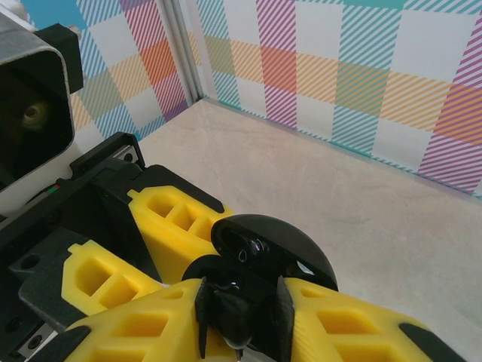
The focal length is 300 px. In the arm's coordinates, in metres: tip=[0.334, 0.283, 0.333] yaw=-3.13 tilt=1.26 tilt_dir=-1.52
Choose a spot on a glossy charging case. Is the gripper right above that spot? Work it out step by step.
Glossy charging case: pixel (270, 248)
Where the gripper would land: (242, 293)
Offset right in the picture: about 0.010 m
Offset up in the picture: about 0.013 m
Picture right, in the arm's axes = (cos(yaw), sin(yaw)) = (cos(-3.13), sin(-3.13)) = (-1.000, -0.012)
Picture up, in the arm's axes = (-sin(yaw), cos(yaw)) = (0.012, -1.000)
Move = offset right * picture right + offset up * picture up = 0.010 * (-1.000, -0.012) + 0.013 * (0.012, -1.000) = (-0.010, -0.013) m
New position = tip + move = (0.334, 0.283) + (-0.010, -0.013) = (0.324, 0.270) m
Distance to move = sqrt((-0.010)^2 + (-0.013)^2) = 0.016 m
Lined up (within 0.02 m)? 0.016 < 0.02, so yes
